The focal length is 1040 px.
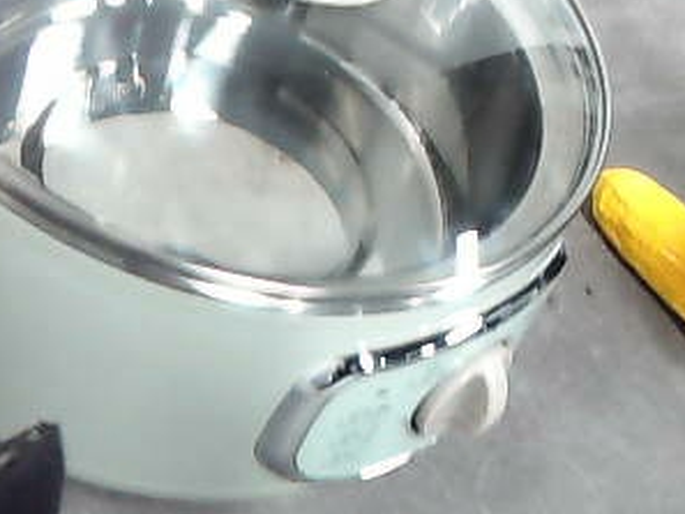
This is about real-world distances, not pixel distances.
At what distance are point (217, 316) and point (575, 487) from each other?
0.717ft

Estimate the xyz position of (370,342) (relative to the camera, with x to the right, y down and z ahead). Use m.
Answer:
(0.008, 0.024, 0.289)

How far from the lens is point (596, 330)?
0.48 m

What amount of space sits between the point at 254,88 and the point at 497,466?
0.625 ft

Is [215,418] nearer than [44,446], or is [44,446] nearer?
[44,446]

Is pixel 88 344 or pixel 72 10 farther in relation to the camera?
pixel 72 10

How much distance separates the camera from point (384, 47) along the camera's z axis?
1.437 ft

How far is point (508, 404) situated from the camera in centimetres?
44.3

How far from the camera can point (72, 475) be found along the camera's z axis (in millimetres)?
340

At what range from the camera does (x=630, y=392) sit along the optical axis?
18.43 inches

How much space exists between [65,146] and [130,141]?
0.101 feet

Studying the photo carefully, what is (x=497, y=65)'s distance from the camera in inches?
15.85

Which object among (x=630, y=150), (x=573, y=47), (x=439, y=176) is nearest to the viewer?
(x=573, y=47)

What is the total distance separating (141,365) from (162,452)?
43mm

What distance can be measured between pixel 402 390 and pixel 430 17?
180mm

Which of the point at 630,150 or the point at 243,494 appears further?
the point at 630,150

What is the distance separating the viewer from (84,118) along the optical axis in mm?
439

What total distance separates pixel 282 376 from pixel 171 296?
0.140ft

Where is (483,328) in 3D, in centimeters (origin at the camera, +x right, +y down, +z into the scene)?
(4.2, 2.1, 31.0)

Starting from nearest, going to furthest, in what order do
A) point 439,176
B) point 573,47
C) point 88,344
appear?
point 88,344
point 573,47
point 439,176

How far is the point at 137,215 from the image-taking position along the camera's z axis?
1.379 feet

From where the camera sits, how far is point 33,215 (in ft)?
0.86

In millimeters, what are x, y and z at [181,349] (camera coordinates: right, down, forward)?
(-42, 24, 280)
